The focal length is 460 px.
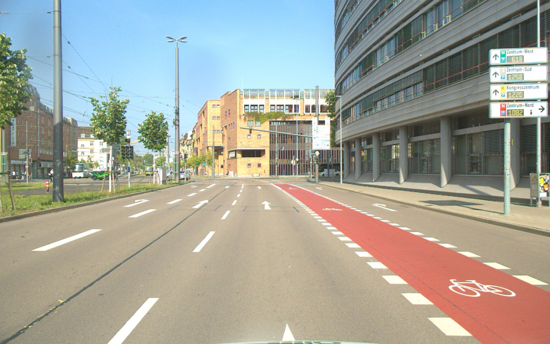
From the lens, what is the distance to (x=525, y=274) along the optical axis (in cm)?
689

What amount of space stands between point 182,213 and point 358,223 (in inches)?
247

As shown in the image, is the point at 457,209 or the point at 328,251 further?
the point at 457,209

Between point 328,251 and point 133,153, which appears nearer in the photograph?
point 328,251

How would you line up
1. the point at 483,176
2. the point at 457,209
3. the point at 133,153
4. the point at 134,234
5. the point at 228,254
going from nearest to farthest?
the point at 228,254
the point at 134,234
the point at 457,209
the point at 483,176
the point at 133,153

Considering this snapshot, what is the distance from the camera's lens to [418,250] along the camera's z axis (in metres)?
8.89

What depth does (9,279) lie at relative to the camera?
637 cm

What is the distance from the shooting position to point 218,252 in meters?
8.49

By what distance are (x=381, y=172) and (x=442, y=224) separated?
25942mm

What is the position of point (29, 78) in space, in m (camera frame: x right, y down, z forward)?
(-8.09, -2.81, 14.95)

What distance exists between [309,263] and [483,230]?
6.81 meters

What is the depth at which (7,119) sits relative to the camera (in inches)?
560

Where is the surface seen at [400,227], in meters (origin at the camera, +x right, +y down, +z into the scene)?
(3.35, 1.53, 12.78)

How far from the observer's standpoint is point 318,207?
773 inches

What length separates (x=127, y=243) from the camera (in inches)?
371

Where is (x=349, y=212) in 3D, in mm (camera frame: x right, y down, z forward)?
(2621, 1558, 17465)

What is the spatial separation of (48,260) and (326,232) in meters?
6.35

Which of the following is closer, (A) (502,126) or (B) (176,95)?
(A) (502,126)

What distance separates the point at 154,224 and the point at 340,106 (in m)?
37.4

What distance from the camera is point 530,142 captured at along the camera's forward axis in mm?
20716

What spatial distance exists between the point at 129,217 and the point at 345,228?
266 inches

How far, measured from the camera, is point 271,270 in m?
7.03

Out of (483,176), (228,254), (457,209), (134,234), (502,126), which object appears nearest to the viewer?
(228,254)
